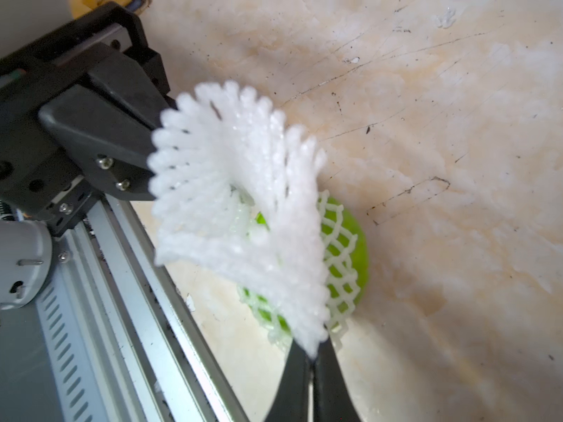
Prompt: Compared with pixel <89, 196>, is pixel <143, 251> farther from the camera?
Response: No

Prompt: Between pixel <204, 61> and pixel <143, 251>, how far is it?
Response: 8.2 inches

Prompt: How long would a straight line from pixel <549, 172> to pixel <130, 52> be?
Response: 10.2 inches

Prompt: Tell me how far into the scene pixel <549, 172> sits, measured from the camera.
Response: 5.1 inches

